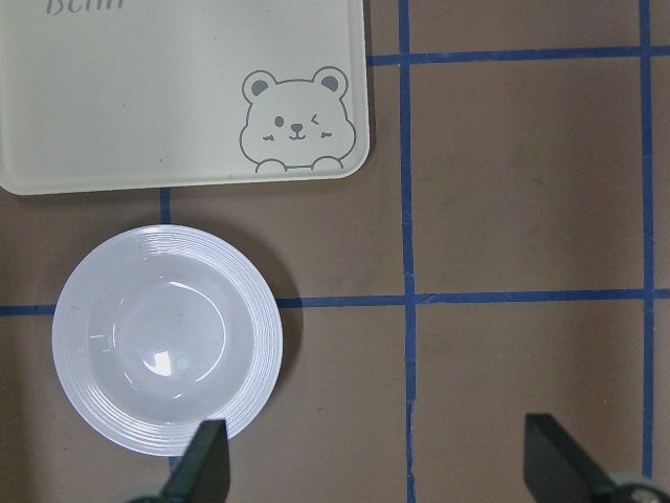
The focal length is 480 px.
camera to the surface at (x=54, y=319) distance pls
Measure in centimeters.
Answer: Roughly 46.6 centimeters.
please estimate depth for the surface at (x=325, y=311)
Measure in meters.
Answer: The surface at (x=325, y=311) sits about 0.484 meters away.
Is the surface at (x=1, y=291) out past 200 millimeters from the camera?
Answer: Yes
